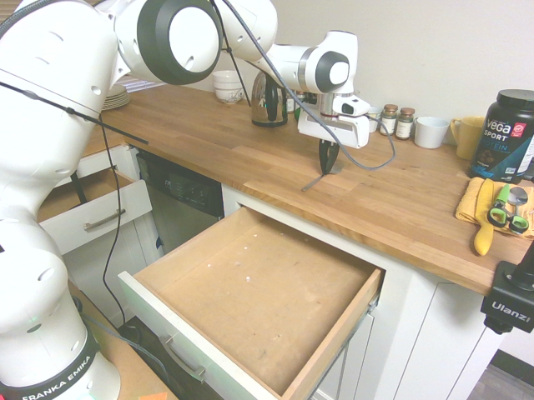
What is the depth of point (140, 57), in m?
0.38
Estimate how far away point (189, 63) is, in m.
0.37
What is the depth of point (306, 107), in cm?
85.2
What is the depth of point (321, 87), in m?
0.68
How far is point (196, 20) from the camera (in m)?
0.36
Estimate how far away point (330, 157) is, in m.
0.86
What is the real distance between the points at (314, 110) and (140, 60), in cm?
53.5
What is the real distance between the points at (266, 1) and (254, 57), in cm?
8.4
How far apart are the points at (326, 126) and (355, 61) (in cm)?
16.3
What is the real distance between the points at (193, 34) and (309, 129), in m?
0.55
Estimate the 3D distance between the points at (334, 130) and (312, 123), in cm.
6.9
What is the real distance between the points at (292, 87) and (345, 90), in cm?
12.5
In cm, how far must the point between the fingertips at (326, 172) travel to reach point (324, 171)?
1.3
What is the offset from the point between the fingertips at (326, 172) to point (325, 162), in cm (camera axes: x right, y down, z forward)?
-0.5, -2.6, -1.7
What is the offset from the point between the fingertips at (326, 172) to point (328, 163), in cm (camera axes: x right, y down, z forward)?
-0.1, -2.2, -2.8
